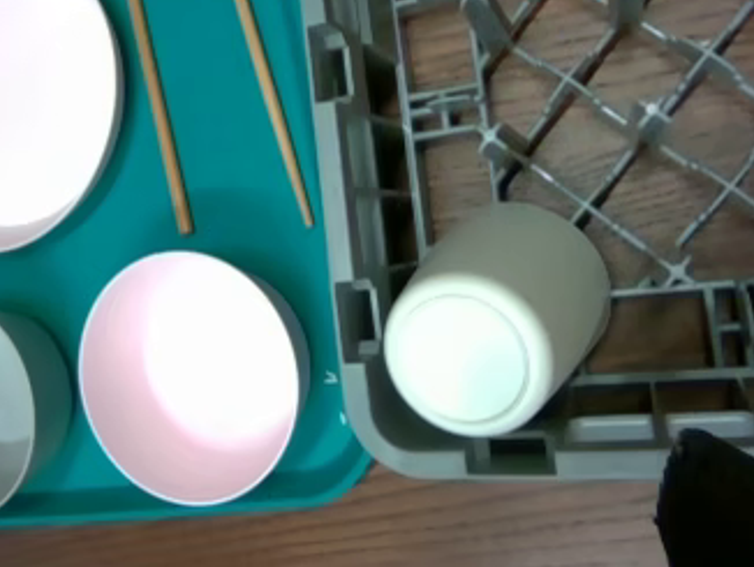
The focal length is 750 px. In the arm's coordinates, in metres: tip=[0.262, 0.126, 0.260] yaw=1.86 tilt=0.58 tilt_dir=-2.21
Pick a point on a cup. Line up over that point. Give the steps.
Cup: pixel (491, 325)
Where the gripper would land: (477, 316)
Gap right in the picture: about 0.004 m
Gap up in the picture: about -0.003 m
Picture right, in the arm's axes = (cos(yaw), sin(yaw)) = (cos(1.86), sin(1.86)) = (-0.285, 0.958)
Picture up, in the arm's axes = (-sin(yaw), cos(yaw)) = (-0.958, -0.285)
Move = gap right * picture right + gap up * picture up = 0.004 * (-0.285, 0.958) + (-0.003) * (-0.958, -0.285) = (0.002, 0.005) m
Target = tip + move = (0.262, 0.126) + (0.002, 0.005) = (0.264, 0.131) m
Length of the move = sqrt(0.002^2 + 0.005^2) = 0.005 m
Already lined up (within 0.02 m)? 0.005 < 0.02, so yes
